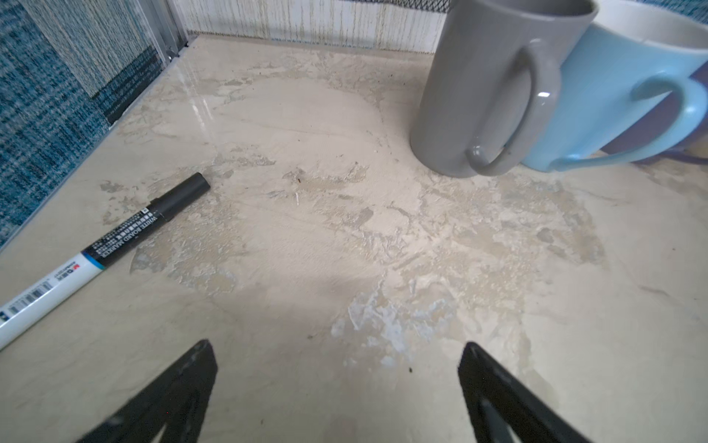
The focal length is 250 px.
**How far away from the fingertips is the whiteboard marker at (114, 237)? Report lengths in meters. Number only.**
0.160

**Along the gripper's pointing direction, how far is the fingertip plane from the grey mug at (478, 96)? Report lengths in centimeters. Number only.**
11.9

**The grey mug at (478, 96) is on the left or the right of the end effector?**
right

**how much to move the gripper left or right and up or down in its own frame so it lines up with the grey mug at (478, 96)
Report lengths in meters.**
0.096 to the right, 0.079 up

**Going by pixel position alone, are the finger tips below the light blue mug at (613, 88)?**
yes

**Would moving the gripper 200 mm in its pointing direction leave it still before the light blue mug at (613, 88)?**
no

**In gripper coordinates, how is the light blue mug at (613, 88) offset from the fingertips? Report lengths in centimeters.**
18.1 to the right, 8.3 up, 11.5 forward

